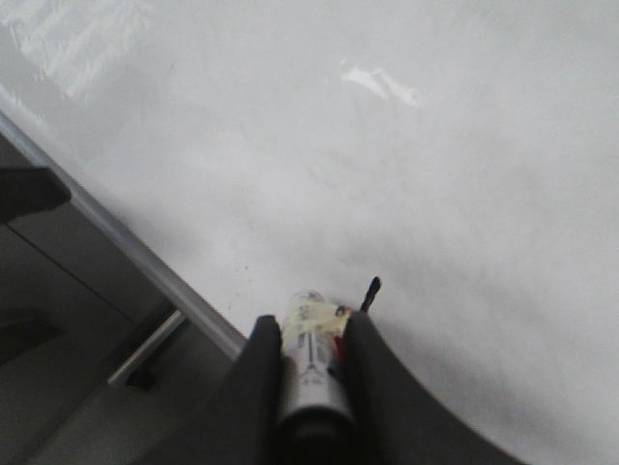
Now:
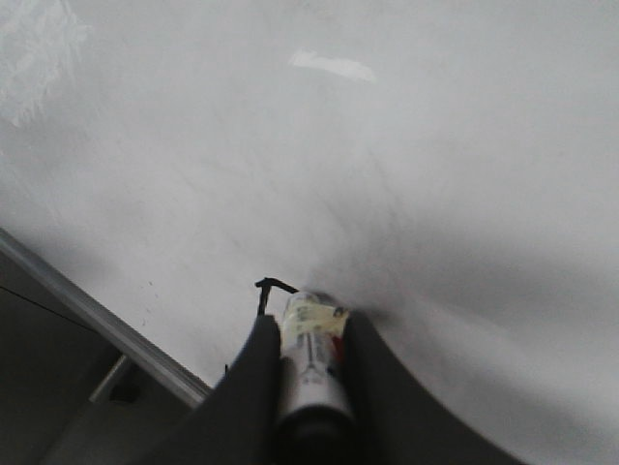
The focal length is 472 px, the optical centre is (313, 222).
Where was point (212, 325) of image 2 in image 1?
hidden
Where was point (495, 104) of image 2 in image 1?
out of view
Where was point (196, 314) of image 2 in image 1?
hidden
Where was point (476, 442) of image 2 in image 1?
on the gripper
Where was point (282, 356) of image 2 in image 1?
on the gripper
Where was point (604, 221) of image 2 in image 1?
out of view
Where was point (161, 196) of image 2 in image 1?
[276, 183]
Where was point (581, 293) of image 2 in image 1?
out of view
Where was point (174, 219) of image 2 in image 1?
[286, 208]
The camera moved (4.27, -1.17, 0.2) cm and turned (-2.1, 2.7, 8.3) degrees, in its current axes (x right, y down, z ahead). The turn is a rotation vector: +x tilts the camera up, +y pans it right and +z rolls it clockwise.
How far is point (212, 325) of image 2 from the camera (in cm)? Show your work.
In image 1: hidden, so can't triangulate
Depth by eye ≈ 24.1 cm
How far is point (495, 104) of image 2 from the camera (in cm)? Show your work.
In image 1: out of view, so can't triangulate
Depth by eye ≈ 14.1 cm
